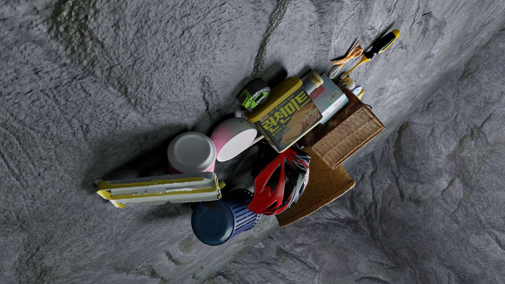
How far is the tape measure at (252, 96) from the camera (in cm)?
70.8
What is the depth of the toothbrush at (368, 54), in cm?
97.0
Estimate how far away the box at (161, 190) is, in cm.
66.9
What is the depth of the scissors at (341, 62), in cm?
90.7
